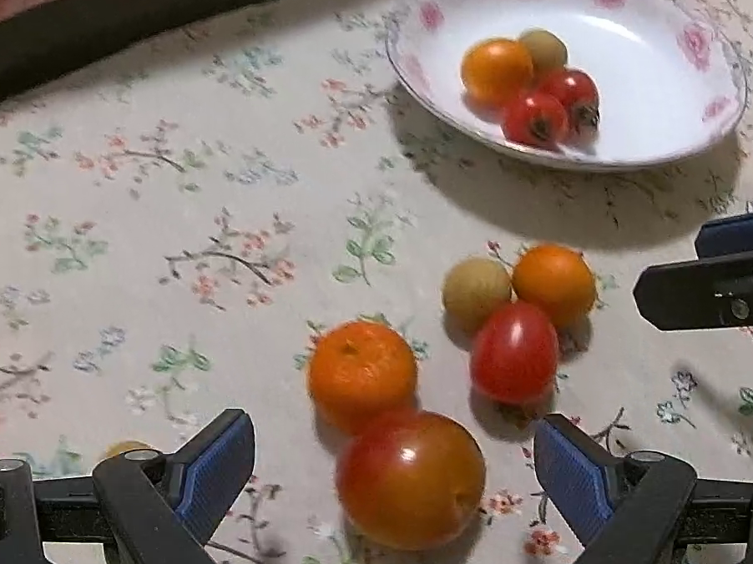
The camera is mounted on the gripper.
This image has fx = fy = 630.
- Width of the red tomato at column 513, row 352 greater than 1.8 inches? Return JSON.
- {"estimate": false}
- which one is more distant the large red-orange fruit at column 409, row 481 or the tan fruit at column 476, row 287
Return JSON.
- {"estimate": "tan fruit"}
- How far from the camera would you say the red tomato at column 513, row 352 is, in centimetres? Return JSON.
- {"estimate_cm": 19.4}
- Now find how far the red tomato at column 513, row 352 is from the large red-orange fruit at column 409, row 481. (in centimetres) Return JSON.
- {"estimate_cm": 5.7}
